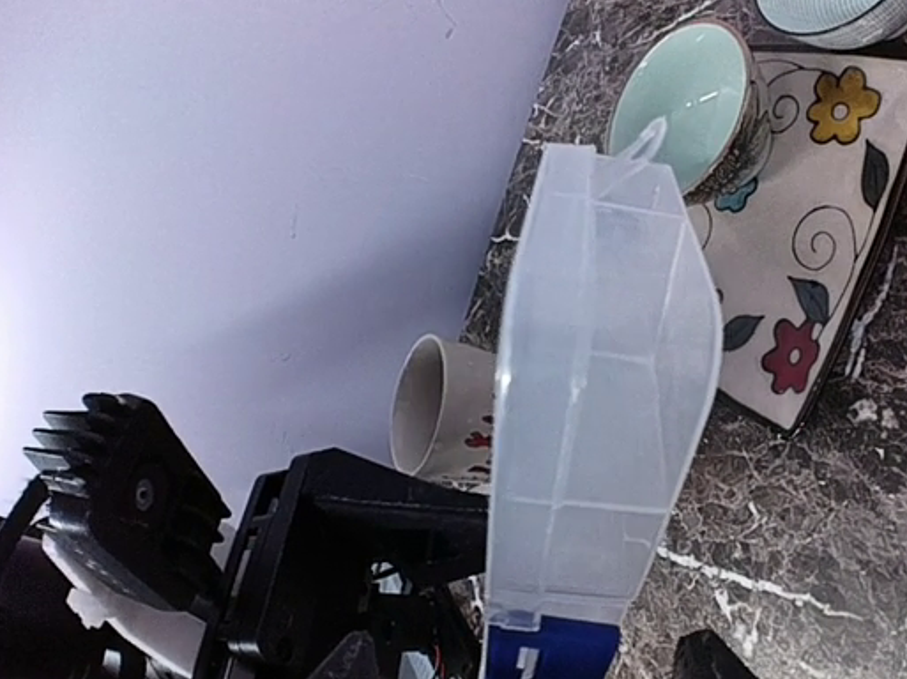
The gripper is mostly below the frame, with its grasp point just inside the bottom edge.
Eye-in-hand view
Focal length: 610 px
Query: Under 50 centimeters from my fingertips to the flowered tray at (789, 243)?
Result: Yep.
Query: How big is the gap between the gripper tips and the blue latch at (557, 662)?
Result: About 0.4 inches.
